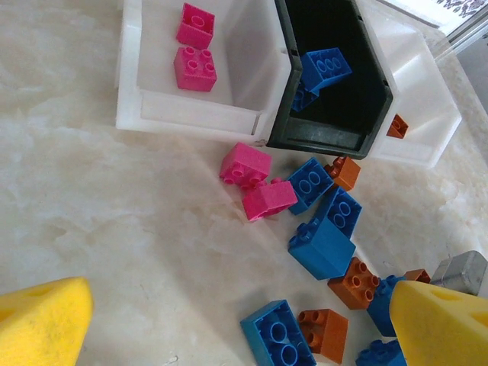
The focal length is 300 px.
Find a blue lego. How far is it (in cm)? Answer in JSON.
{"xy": [277, 342], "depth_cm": 20.4}
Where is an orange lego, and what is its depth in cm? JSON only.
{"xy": [354, 289], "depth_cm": 25.1}
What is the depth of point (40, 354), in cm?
7.2
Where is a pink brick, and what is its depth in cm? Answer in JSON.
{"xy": [195, 72], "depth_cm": 26.3}
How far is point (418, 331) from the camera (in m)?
0.081
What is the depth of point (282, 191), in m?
0.241
